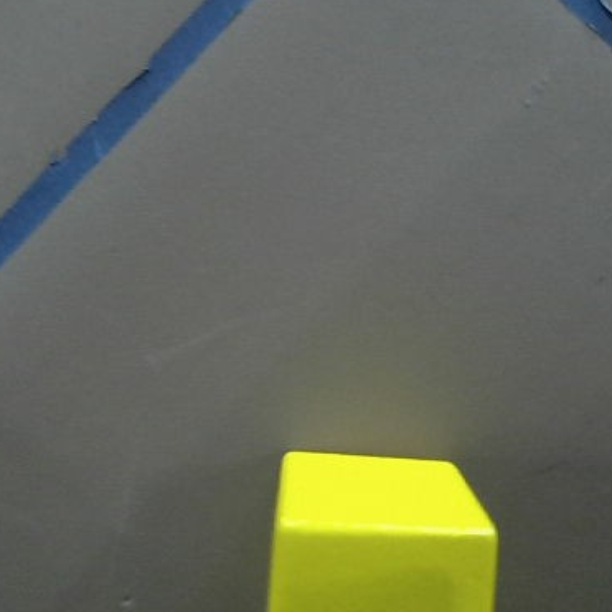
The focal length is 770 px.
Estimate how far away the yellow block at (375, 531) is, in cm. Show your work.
Real span ~ 4.9 cm
Edge pixels: (274, 531), (495, 531)
Apparent span = 495 - 274 = 221 px
Depth = focal length * real span / apparent span = 770 * 4.9 / 221 = 17.1 cm
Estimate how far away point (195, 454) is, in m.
0.217
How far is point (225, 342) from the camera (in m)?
0.217
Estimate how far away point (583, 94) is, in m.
0.218
